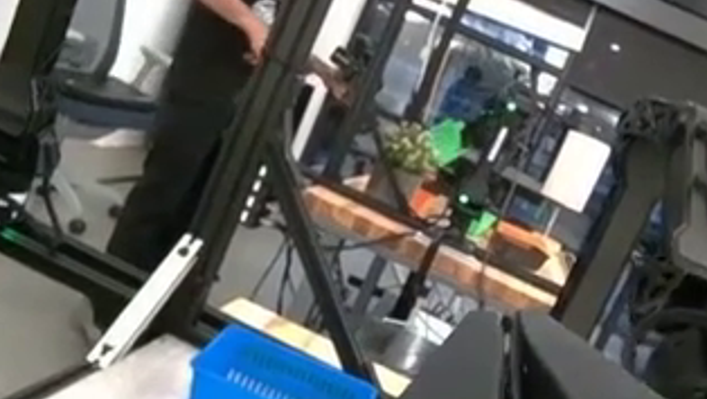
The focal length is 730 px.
Query: What's the depth to the surface at (433,217)? Tell me briefly.
Result: Roughly 191.4 cm.
Query: Work out whether the surface at (586,14) or the surface at (73,386) is the more distant one. Tell me briefly.
Result: Looks like the surface at (586,14).
Query: Depth reading at the surface at (555,282)? Tell me briefly.
Result: Looks like 186.2 cm.
Query: What's the as-the-crow-flies distance from the surface at (570,280) to the surface at (73,386)? Tell me briefly.
Result: roughly 44.5 cm
Query: Order the surface at (676,127) and the surface at (77,334) by distance to the camera: which is closest? Answer in a sentence.
Result: The surface at (676,127) is in front.
Query: depth from camera for the surface at (570,280)
Tell me briefly.
Result: Roughly 68.7 cm from the viewpoint.
Query: I need the actual distance from the surface at (586,14) to the surface at (433,217), not the on-screen one. Tell me briefly.
Result: About 295.6 cm, straight-line.
